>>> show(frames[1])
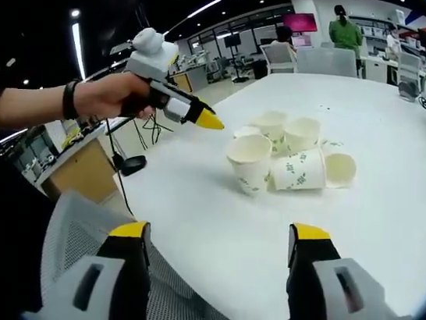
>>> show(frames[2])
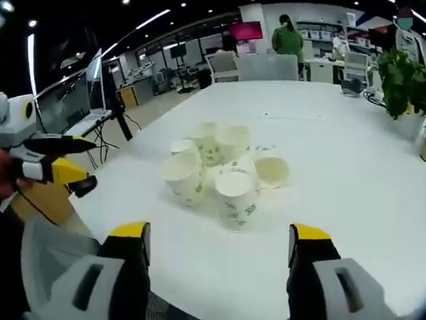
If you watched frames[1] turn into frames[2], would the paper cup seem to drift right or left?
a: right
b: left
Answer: b
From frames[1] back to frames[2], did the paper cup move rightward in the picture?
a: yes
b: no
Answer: b
